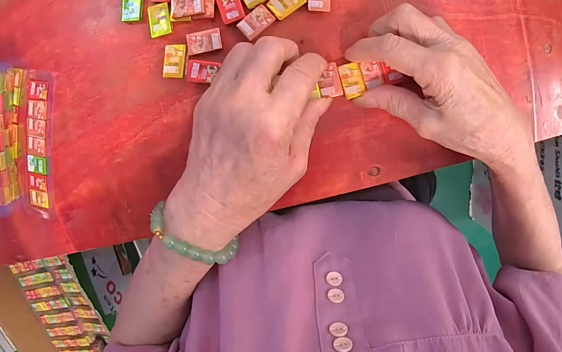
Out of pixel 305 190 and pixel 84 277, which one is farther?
pixel 84 277

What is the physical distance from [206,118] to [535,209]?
0.873 ft

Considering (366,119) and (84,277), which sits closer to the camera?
(366,119)

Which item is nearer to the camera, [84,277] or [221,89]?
[221,89]

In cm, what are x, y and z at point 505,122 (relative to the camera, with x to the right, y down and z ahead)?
(14.8, -3.6, 17.6)

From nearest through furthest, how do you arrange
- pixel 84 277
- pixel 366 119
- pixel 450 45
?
1. pixel 450 45
2. pixel 366 119
3. pixel 84 277

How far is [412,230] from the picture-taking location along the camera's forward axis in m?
0.256

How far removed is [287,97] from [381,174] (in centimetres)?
11.8

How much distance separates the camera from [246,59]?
19.2 centimetres

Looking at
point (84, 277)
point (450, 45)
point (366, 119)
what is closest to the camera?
point (450, 45)

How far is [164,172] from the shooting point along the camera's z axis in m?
0.255

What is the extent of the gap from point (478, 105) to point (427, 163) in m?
0.092

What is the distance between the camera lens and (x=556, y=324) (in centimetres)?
17.3

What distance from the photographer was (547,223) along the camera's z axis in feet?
0.717

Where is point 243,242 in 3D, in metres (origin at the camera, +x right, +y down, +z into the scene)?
(-0.031, 0.054, 0.260)

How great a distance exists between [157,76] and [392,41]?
174 millimetres

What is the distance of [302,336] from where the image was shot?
7.73 inches

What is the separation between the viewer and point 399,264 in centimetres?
23.4

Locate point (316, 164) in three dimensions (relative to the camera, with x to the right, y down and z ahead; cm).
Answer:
(2.8, -0.9, 25.7)

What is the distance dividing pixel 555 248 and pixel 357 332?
0.216 meters

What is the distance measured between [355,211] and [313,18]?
166 mm

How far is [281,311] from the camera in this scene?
0.209m

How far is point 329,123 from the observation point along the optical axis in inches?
9.75
